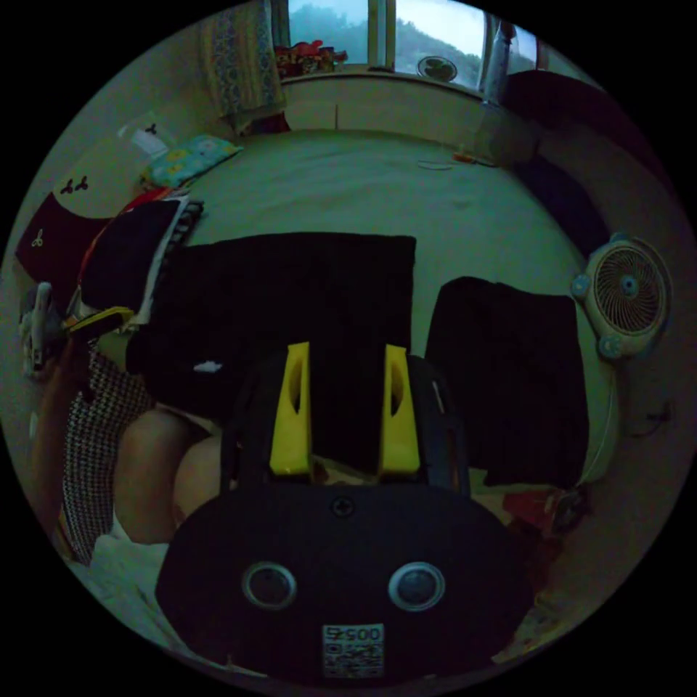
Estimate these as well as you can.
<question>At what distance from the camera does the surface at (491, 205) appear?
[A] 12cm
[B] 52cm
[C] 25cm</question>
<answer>B</answer>
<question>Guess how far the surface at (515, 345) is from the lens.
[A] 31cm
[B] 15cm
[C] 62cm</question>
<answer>A</answer>
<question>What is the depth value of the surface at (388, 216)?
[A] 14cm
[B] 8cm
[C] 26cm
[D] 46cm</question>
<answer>D</answer>
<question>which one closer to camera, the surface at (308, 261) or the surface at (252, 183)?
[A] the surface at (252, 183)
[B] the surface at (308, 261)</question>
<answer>B</answer>
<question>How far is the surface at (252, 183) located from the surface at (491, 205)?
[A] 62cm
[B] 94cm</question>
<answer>B</answer>
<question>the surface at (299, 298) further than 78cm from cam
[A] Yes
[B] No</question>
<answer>B</answer>
